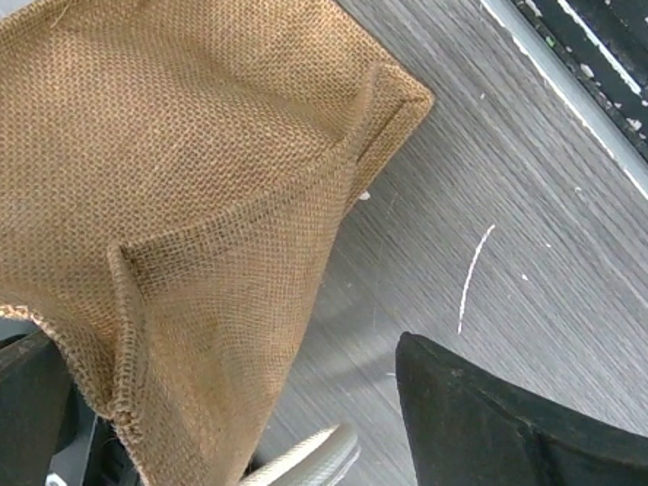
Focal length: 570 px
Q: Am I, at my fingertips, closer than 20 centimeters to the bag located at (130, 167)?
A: Yes.
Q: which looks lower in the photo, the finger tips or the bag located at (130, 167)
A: The finger tips.
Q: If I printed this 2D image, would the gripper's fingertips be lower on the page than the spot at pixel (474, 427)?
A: No.
